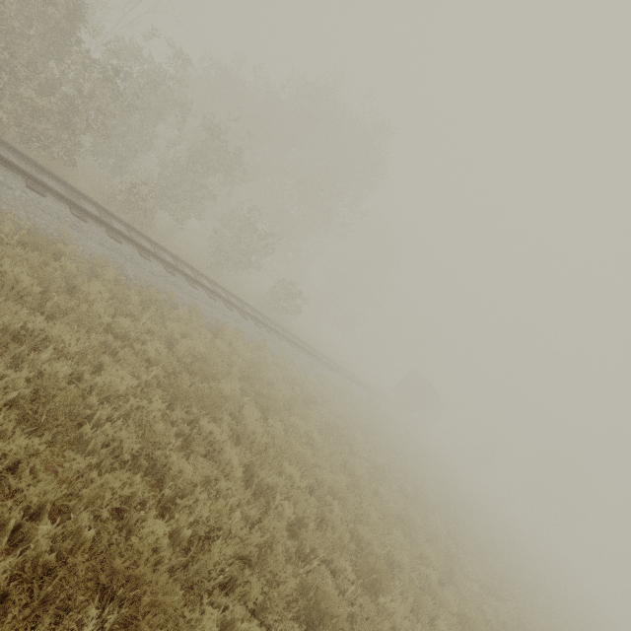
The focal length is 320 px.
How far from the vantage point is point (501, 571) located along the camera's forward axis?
514 inches

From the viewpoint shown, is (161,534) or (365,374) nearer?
(161,534)

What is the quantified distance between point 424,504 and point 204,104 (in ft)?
94.4

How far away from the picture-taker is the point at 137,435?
15.0 feet

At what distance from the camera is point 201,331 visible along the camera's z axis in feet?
32.5

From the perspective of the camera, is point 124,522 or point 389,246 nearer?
point 124,522

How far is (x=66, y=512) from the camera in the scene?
127 inches

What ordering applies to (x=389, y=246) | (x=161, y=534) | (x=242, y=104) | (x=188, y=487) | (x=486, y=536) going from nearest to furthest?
1. (x=161, y=534)
2. (x=188, y=487)
3. (x=486, y=536)
4. (x=242, y=104)
5. (x=389, y=246)

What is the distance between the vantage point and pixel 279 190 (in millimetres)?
29188

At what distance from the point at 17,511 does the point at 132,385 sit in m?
2.30

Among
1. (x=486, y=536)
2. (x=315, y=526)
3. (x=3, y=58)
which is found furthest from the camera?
(x=486, y=536)

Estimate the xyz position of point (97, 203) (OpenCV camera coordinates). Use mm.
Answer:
(-6981, -3577, 10086)

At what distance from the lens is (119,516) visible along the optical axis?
377 centimetres

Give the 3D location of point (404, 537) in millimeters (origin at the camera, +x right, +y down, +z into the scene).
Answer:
(2616, 6518, 9250)

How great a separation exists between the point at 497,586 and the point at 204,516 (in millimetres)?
12174

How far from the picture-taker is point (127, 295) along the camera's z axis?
7.62m

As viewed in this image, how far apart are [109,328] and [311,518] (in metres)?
5.55

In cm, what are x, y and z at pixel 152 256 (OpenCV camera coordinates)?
(-542, -195, 1048)

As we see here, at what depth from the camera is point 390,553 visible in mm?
7395

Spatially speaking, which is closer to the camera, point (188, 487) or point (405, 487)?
point (188, 487)

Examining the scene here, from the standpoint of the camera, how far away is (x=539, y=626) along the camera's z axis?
11.1 meters
